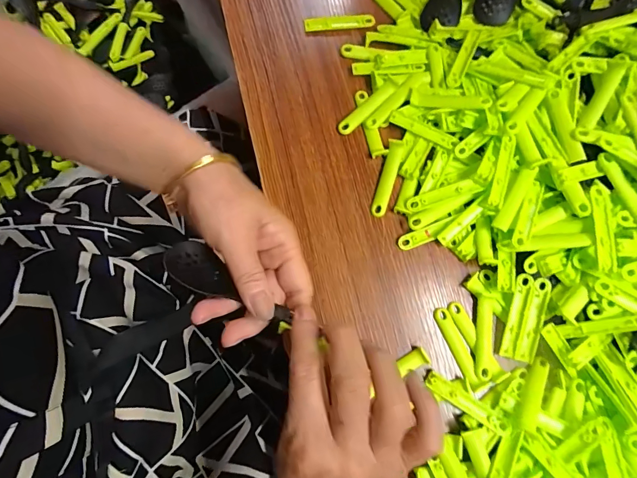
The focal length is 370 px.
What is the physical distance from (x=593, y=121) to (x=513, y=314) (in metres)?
0.191

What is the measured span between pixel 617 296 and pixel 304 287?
0.849ft

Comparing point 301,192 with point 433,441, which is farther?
point 301,192

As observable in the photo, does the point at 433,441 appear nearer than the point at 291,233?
Yes

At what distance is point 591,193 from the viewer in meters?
0.326

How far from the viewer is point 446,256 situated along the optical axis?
357mm

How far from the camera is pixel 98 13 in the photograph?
2.267ft

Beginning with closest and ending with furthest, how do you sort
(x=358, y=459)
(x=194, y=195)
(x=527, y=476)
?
1. (x=358, y=459)
2. (x=194, y=195)
3. (x=527, y=476)

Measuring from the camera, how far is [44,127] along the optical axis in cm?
27.8

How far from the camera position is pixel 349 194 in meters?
0.365

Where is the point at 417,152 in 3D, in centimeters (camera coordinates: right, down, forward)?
(9.8, -8.6, 36.9)

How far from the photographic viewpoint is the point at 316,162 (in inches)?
14.65

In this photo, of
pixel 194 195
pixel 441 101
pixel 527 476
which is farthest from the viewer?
pixel 441 101

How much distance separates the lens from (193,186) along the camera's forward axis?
261mm

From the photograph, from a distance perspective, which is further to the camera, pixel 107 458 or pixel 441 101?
pixel 441 101

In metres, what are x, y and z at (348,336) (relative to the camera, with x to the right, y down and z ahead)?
(0.019, 0.059, 0.226)

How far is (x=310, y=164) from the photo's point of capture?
37.0 centimetres

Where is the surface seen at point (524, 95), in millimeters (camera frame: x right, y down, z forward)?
(199, -138, 356)

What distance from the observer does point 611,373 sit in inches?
12.36

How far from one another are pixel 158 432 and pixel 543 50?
0.542m

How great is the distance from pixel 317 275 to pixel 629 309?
0.261m

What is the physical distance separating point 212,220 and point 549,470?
0.328m

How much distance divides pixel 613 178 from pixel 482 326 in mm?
174
